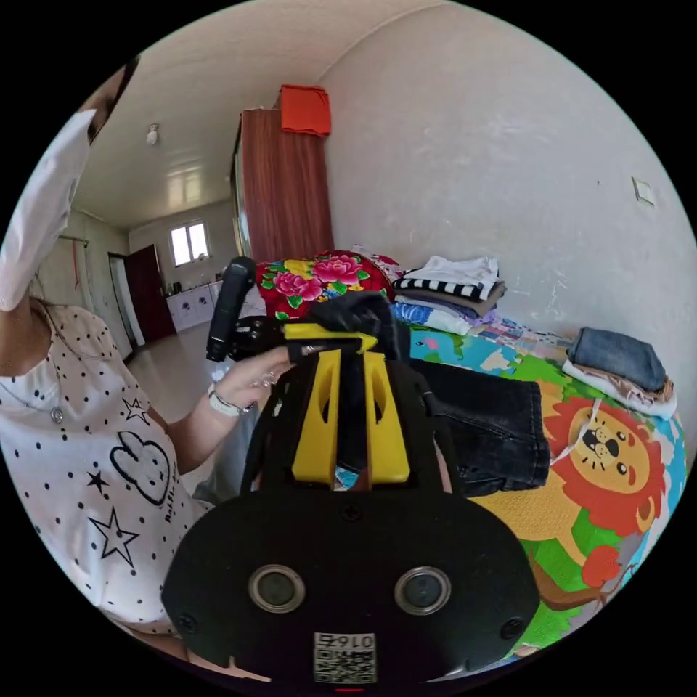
> From this vantage point, how far off is the spot at pixel 337,266? (Unit: cm)
142
> From this vantage point, how far off is the spot at pixel 409,257? (Unit: cm)
152
> From this vantage point, how far off is the spot at pixel 409,187? (Unit: cm)
123
> From this vantage point, how far off is the spot at pixel 345,231? (Unit: cm)
195
> From this vantage point, how far off is the spot at pixel 386,194? (Unit: cm)
141
